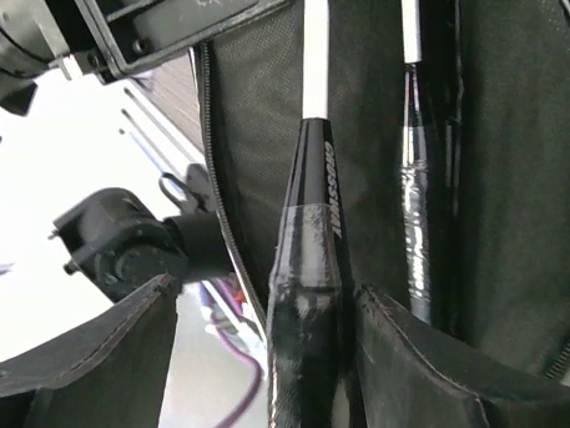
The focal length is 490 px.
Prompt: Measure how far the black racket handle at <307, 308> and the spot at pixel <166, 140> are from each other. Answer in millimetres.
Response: It comes to 468 millimetres.

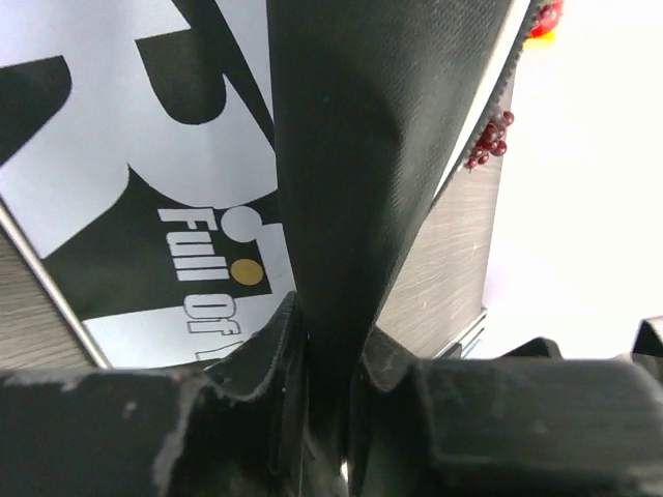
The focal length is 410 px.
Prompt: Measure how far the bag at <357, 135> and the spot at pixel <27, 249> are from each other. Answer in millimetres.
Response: It comes to 139 millimetres.

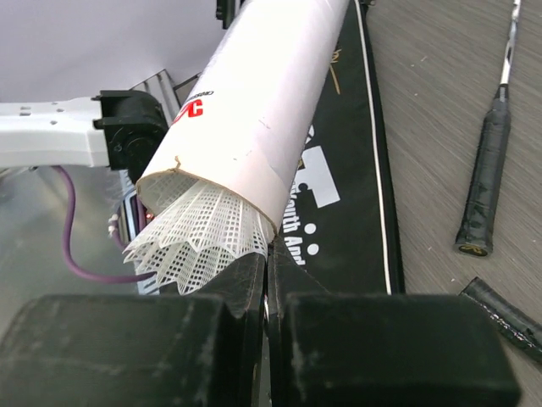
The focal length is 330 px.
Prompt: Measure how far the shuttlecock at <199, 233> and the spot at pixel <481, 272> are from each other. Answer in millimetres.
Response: It comes to 271 millimetres.

